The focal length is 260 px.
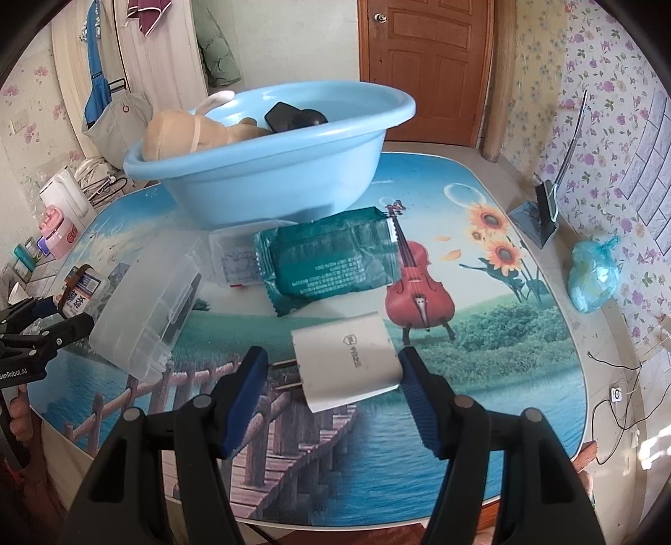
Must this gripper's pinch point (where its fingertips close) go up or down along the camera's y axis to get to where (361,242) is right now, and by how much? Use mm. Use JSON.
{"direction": "up", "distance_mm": 60}

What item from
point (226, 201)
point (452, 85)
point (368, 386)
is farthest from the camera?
point (452, 85)

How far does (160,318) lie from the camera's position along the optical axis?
0.13 meters

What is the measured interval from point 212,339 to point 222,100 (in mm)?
150

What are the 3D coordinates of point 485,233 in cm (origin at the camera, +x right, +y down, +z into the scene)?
(13.3, -4.4, 19.4)

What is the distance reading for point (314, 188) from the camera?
15.3 cm

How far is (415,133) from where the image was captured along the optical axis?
4.798 feet

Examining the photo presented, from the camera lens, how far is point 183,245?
155 millimetres

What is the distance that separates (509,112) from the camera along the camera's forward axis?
3.536 feet

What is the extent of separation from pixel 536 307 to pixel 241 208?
0.22 metres

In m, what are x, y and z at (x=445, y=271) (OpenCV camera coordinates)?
(0.080, -0.008, 0.170)

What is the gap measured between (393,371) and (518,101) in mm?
1812

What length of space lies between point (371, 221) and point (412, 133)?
1.72 metres

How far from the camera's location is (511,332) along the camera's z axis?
0.14 metres

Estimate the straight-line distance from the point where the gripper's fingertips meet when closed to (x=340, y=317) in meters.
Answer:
0.03

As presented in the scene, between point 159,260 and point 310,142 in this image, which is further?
point 159,260

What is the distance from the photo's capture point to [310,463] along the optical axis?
0.10 metres

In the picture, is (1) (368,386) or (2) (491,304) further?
(2) (491,304)

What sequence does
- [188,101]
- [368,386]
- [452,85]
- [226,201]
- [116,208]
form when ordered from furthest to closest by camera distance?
1. [452,85]
2. [188,101]
3. [116,208]
4. [226,201]
5. [368,386]

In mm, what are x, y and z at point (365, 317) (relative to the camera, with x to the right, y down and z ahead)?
(16, 16, 122)

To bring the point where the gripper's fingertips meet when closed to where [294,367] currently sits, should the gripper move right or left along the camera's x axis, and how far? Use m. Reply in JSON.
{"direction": "left", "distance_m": 0.022}

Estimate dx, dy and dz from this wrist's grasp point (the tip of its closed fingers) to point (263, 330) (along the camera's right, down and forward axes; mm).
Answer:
(-42, -8, 19)

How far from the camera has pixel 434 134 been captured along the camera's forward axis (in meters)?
1.46

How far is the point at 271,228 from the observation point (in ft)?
0.48

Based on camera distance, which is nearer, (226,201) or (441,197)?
(226,201)

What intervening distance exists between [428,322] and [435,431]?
9.0 cm

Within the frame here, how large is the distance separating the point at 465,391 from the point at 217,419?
12.0 centimetres
